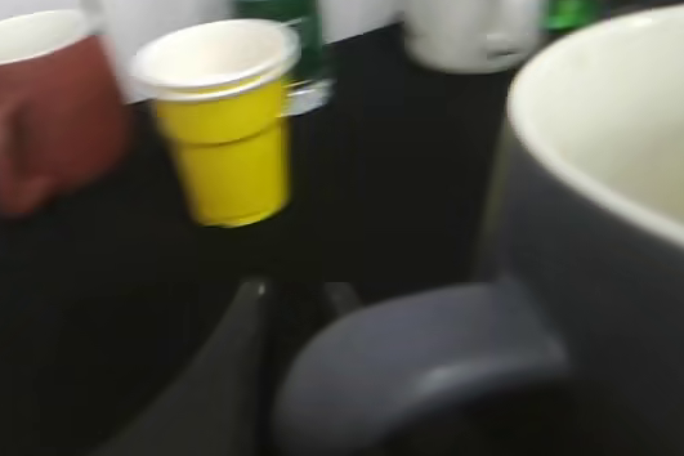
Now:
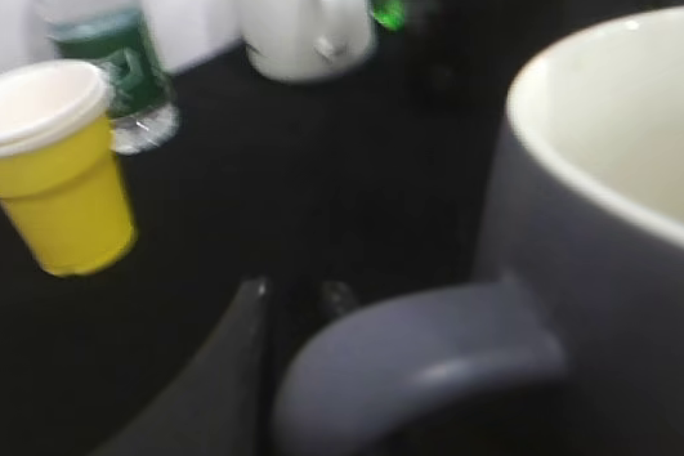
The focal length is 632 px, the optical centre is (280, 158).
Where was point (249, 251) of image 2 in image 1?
[398, 236]
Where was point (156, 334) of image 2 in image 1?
[302, 297]
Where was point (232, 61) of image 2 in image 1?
[384, 39]
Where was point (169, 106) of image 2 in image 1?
[328, 77]
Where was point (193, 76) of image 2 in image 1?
[347, 52]
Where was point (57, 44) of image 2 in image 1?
[235, 3]
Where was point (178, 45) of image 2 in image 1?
[337, 17]
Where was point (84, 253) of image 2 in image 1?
[238, 206]
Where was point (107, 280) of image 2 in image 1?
[256, 236]
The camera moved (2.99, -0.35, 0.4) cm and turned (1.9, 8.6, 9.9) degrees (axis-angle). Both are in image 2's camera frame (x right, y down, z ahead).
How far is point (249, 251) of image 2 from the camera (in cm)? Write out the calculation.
Same point in image 1: (398, 236)
Lens distortion: small
Corrected for the turn = (398, 236) rotated by (-1.9, -8.6, -9.9) degrees = (316, 243)
Disparity in x = 316 - 249 = 67 px
Pixels from centre = 316 - 280 = 36 px
Depth = (focal length × move right - pixels from centre × move ahead) / disparity = (632 × 2.99 - 36 × 0.4) / 67 = (1889.68 - 14.4) / 67 = 1875.28 / 67 = 28.0 cm
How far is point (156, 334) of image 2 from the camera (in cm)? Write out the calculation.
Same point in image 1: (302, 297)
Lens distortion: small
Corrected for the turn = (302, 297) rotated by (-1.9, -8.6, -9.9) degrees = (233, 322)
Disparity in x = 233 - 156 = 77 px
Pixels from centre = 233 - 280 = -47 px
Depth = (focal length × move right - pixels from centre × move ahead) / disparity = (632 × 2.99 - (-47) × 0.4) / 77 = (1889.68 - (-18.8)) / 77 = 1908.48 / 77 = 24.8 cm
